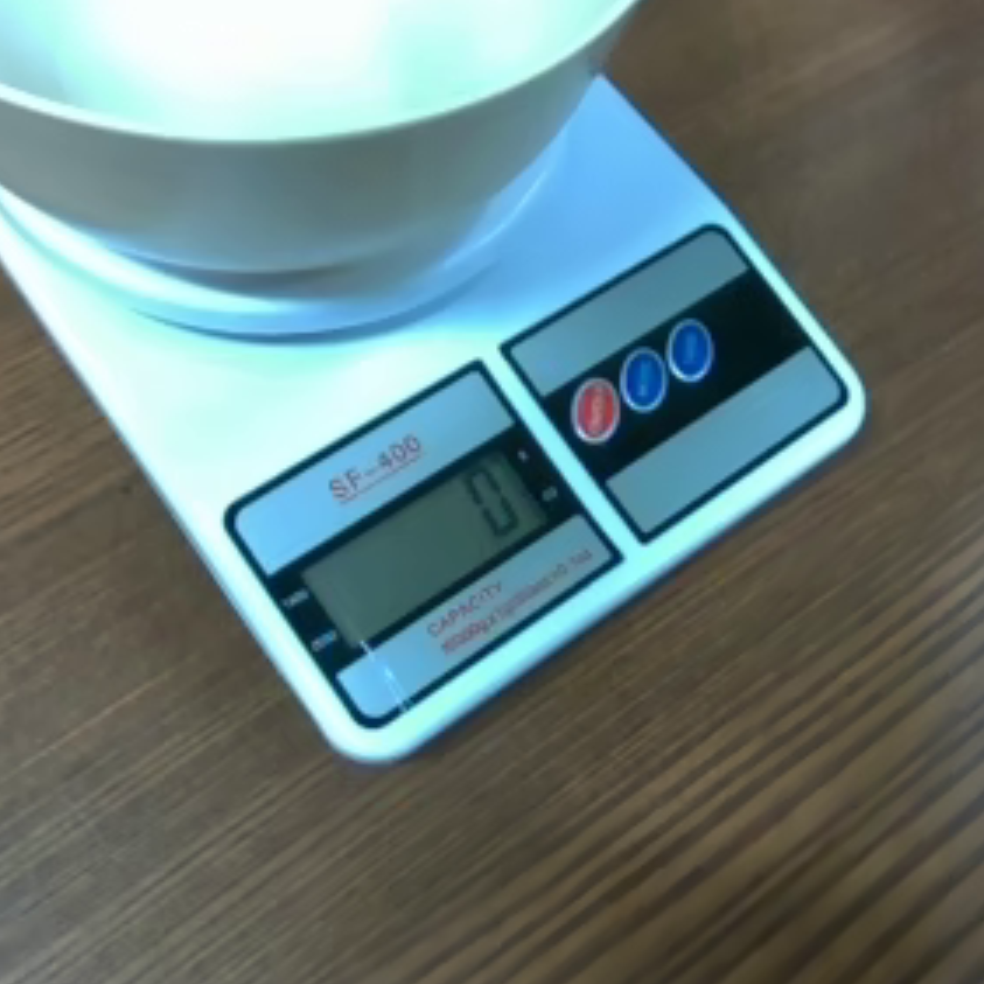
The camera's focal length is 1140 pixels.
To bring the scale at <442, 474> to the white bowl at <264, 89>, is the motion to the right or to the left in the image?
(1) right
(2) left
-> 2
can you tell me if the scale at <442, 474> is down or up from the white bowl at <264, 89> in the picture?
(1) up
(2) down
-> 2
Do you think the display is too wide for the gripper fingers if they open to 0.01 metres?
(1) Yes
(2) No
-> 1
